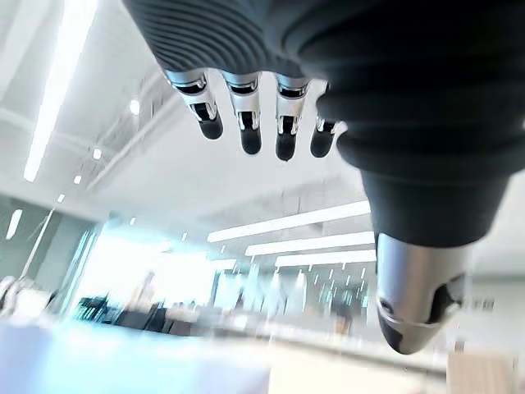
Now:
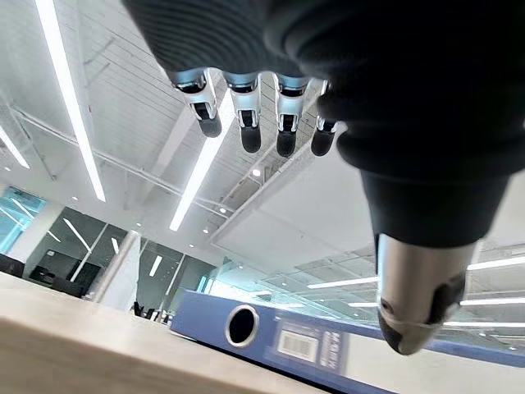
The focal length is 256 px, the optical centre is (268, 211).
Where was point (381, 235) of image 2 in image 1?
on the gripper
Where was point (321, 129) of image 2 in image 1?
on the gripper
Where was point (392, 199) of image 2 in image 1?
on the gripper
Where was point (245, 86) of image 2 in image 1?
on the gripper
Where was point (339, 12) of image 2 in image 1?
on the gripper
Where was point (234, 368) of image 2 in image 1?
out of view
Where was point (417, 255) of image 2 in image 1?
on the gripper
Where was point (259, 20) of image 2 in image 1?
on the gripper
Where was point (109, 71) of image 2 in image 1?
out of view
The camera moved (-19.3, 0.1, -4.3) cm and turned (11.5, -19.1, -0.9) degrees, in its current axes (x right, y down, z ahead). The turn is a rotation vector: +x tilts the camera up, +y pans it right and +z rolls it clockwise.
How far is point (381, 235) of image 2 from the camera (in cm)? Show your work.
In image 1: it moves with the camera, so can't triangulate
Estimated depth ≈ 7.5 cm
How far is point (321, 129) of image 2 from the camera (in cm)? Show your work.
In image 1: it moves with the camera, so can't triangulate
Estimated depth ≈ 16.8 cm
